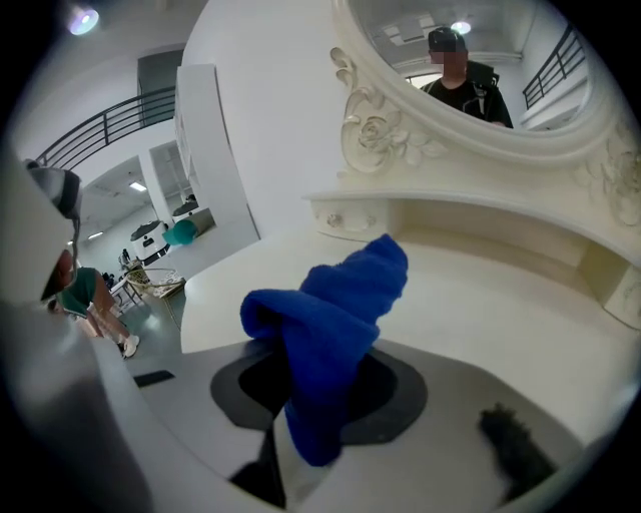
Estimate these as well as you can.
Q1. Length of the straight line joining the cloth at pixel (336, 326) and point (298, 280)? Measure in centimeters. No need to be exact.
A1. 15 cm

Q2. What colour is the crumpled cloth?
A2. Bright blue

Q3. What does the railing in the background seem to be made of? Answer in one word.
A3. Metal

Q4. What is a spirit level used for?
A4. A spirit level is used to check whether a surface is exactly horizontal or vertical.

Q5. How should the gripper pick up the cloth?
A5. Pinch a raised fold and lift gently.

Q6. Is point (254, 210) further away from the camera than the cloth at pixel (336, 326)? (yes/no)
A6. Yes

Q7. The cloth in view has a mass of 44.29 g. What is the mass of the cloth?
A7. The cloth has a mass of 44.29 g.

